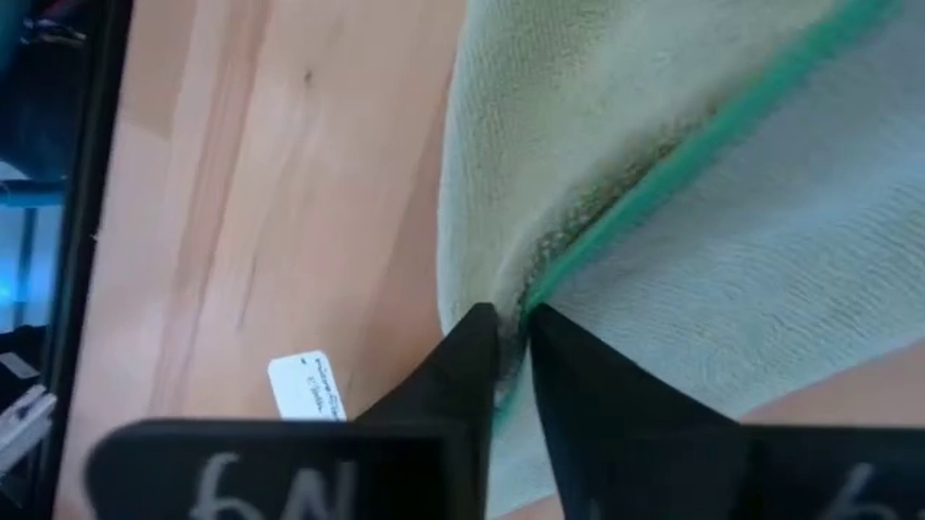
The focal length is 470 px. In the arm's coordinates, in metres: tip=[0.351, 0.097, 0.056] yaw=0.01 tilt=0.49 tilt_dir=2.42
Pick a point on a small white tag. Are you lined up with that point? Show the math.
Small white tag: pixel (307, 395)
Spot straight below the gripper: (559, 302)
Error right in the picture ~ -0.117 m
Error up in the picture ~ -0.050 m
Picture right, in the arm's axes = (cos(yaw), sin(yaw)) = (cos(0.01), sin(0.01)) = (1.000, 0.010)
Picture up, in the arm's axes = (-sin(yaw), cos(yaw)) = (-0.010, 1.000)
Move = error right * picture right + error up * picture up = -0.117 * (1.000, 0.010) + (-0.050) * (-0.010, 1.000) = (-0.117, -0.051) m
Goal = tip + move = (0.351, 0.097) + (-0.117, -0.051) = (0.234, 0.046) m
Length of the move = sqrt((-0.117)**2 + (-0.051)**2) = 0.128 m
Lined up (within 0.02 m)? 0.128 >= 0.02, so no
